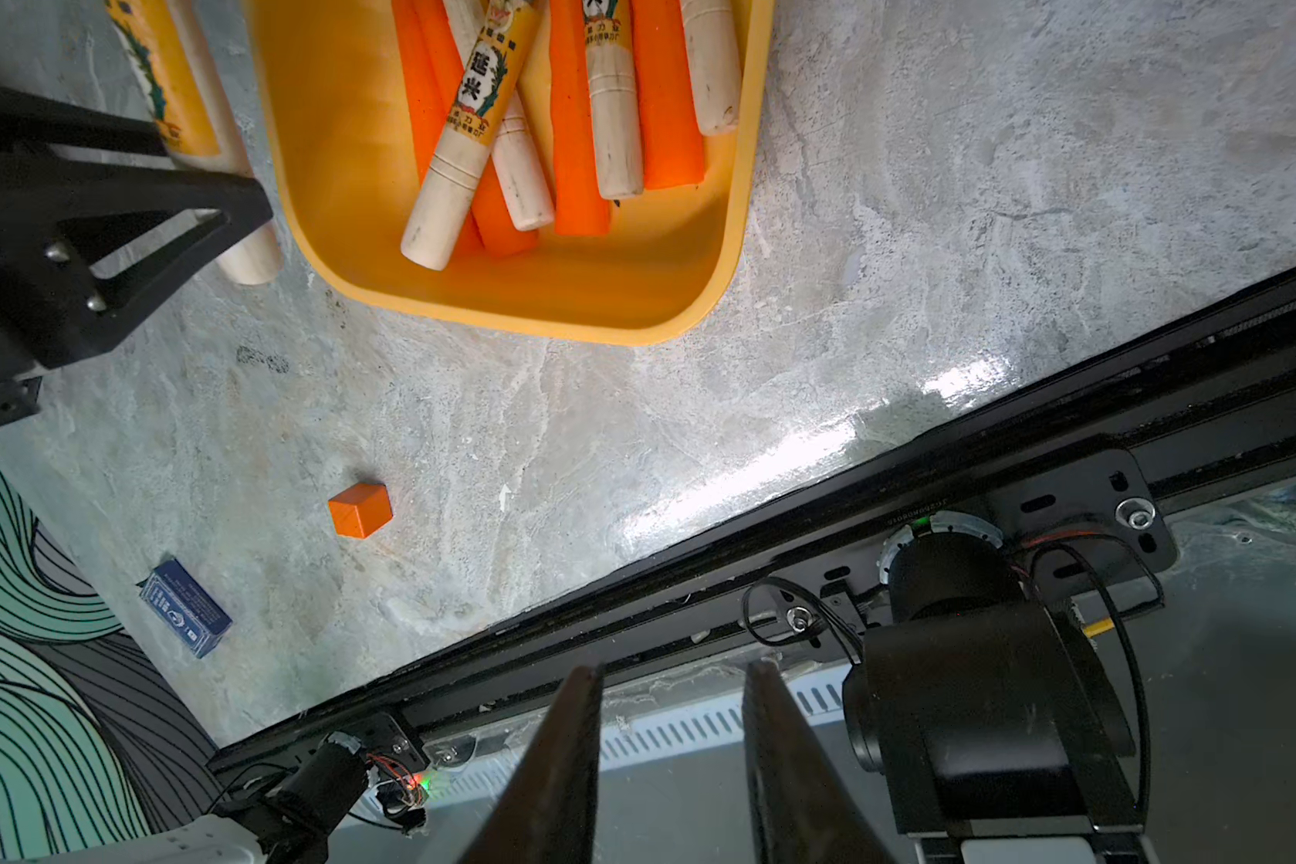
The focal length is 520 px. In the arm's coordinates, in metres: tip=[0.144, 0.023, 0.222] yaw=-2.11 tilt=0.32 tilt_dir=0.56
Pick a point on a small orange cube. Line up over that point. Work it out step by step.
Small orange cube: at (363, 505)
Going straight down, the gripper lands at: (777, 367)
Offset right in the image ≈ -0.303 m
Offset up in the image ≈ -0.124 m
Image right, in the arm's axes = (cos(yaw), sin(yaw)) = (cos(-2.11), sin(-2.11)) = (-0.513, -0.858)
Image up, in the arm's axes = (-sin(yaw), cos(yaw)) = (0.858, -0.513)
Move = offset right * image right + offset up * image up = -0.303 * (-0.513, -0.858) + (-0.124) * (0.858, -0.513) = (0.049, 0.324) m
New position = tip + move = (0.144, 0.023) + (0.049, 0.324) = (0.193, 0.347) m
Length of the move = sqrt(0.049^2 + 0.324^2) = 0.328 m
Already lined up (within 0.02 m)? 0.328 >= 0.02, so no
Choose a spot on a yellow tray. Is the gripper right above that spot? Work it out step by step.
Yellow tray: at (630, 286)
Going straight down, the gripper lands at: (777, 367)
Offset right in the image ≈ -0.079 m
Offset up in the image ≈ 0.042 m
Image right, in the arm's axes = (cos(yaw), sin(yaw)) = (cos(-2.11), sin(-2.11)) = (-0.513, -0.858)
Image up, in the arm's axes = (-sin(yaw), cos(yaw)) = (0.858, -0.513)
Move = offset right * image right + offset up * image up = -0.079 * (-0.513, -0.858) + 0.042 * (0.858, -0.513) = (0.077, 0.046) m
New position = tip + move = (0.144, 0.023) + (0.077, 0.046) = (0.221, 0.069) m
Length of the move = sqrt(0.077^2 + 0.046^2) = 0.090 m
Lined up (within 0.02 m)? 0.090 >= 0.02, so no
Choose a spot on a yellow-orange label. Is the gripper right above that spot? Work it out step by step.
Yellow-orange label: at (496, 58)
Going straight down, the gripper lands at: (777, 367)
Offset right in the image ≈ -0.139 m
Offset up in the image ≈ 0.142 m
Image right, in the arm's axes = (cos(yaw), sin(yaw)) = (cos(-2.11), sin(-2.11)) = (-0.513, -0.858)
Image up, in the arm's axes = (-sin(yaw), cos(yaw)) = (0.858, -0.513)
Move = offset right * image right + offset up * image up = -0.139 * (-0.513, -0.858) + 0.142 * (0.858, -0.513) = (0.193, 0.046) m
New position = tip + move = (0.144, 0.023) + (0.193, 0.046) = (0.337, 0.069) m
Length of the move = sqrt(0.193^2 + 0.046^2) = 0.198 m
Lined up (within 0.02 m)? 0.198 >= 0.02, so no
